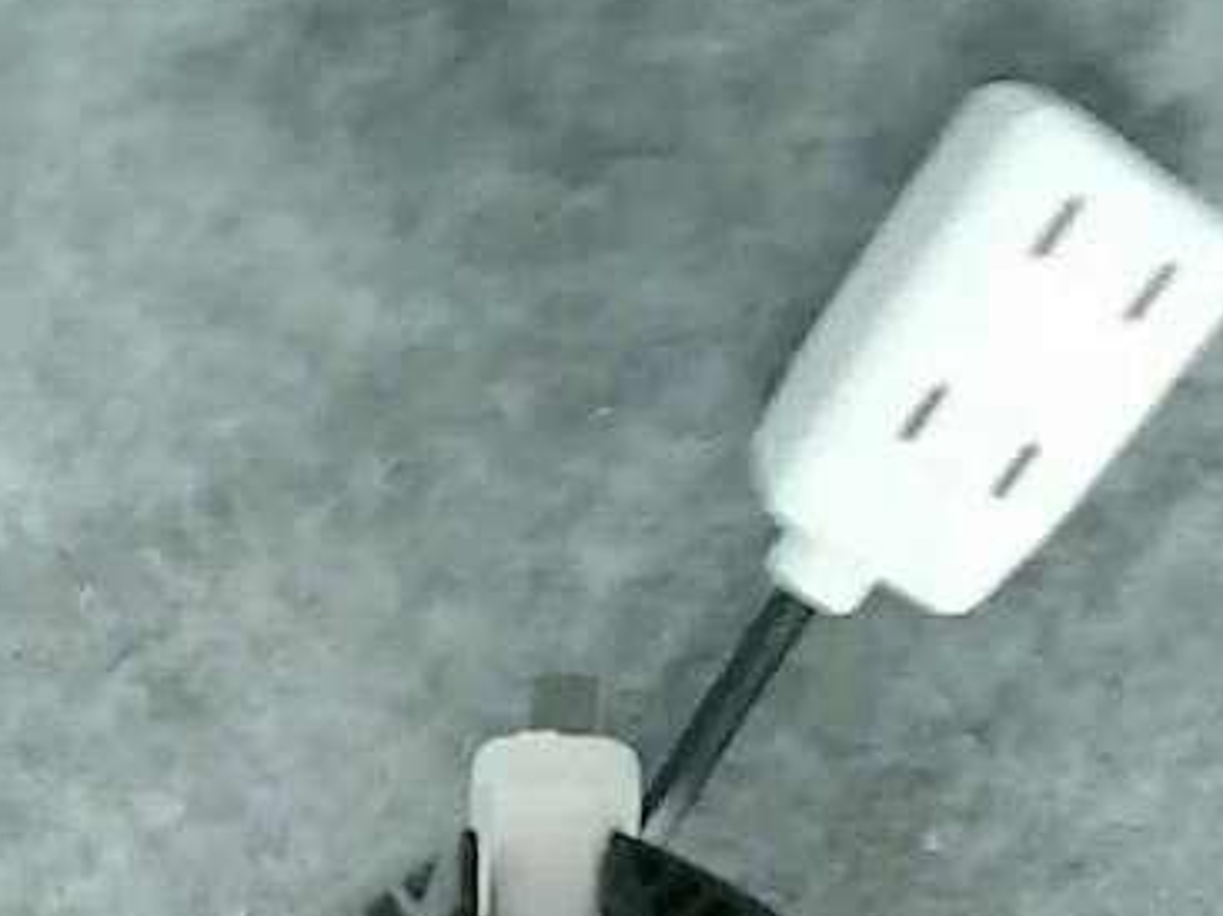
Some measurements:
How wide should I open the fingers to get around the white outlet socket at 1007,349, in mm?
It's about 34 mm across.

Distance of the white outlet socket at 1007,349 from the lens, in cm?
15.3 cm.

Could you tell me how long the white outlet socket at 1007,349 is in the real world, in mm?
close to 58 mm

